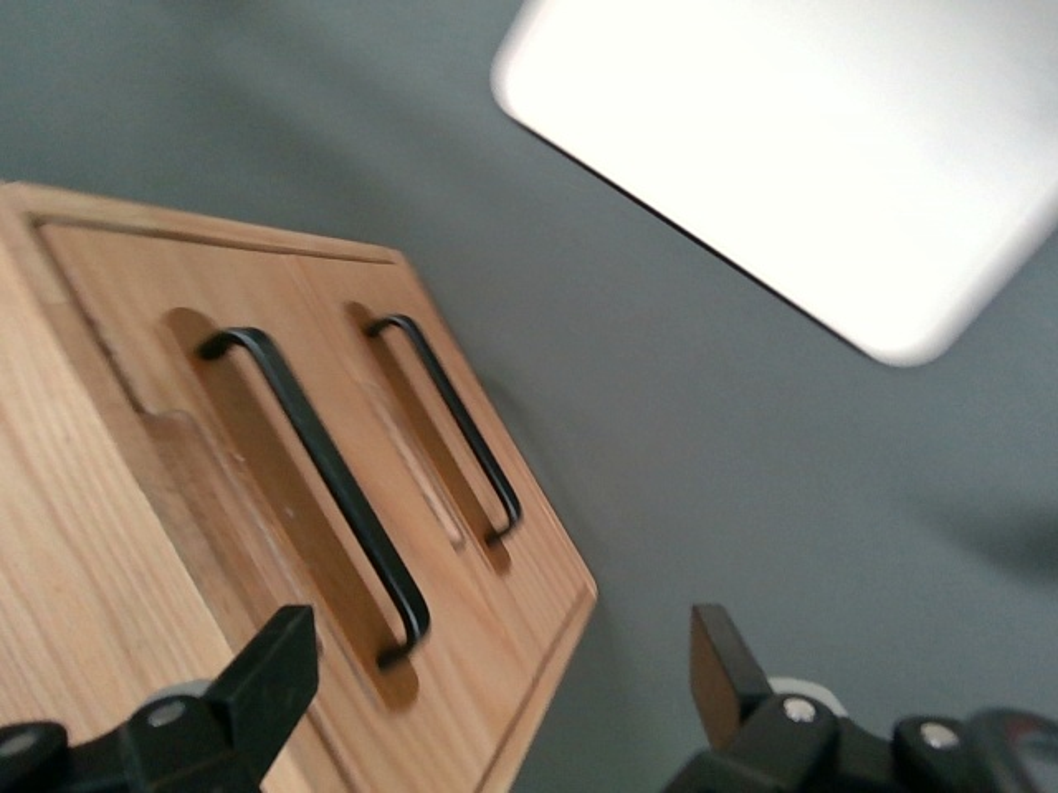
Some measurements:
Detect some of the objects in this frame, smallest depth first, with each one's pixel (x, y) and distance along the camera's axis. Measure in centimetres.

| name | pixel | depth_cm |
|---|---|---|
| wooden cabinet | [283, 417] | 31.0 |
| silver laptop | [885, 167] | 43.1 |

